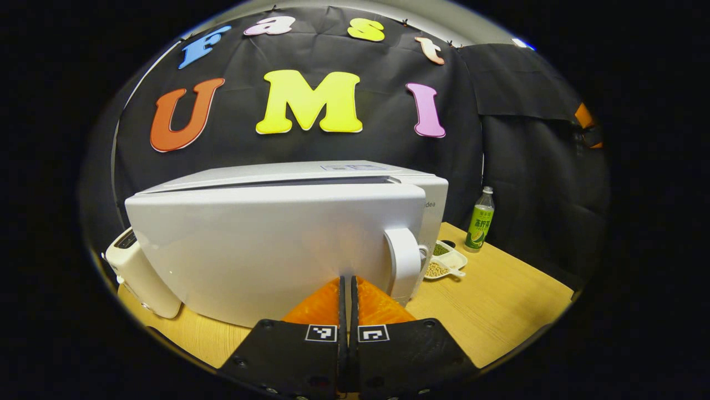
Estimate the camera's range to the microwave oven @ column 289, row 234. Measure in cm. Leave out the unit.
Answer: 11.7
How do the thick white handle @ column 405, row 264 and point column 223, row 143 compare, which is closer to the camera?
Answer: thick white handle @ column 405, row 264
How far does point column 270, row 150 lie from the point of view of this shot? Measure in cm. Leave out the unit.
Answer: 47.3
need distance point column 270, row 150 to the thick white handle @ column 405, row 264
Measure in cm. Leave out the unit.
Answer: 51.1
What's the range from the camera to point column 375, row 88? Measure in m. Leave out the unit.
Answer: 0.531
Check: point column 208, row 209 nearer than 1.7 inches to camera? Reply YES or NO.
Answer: NO
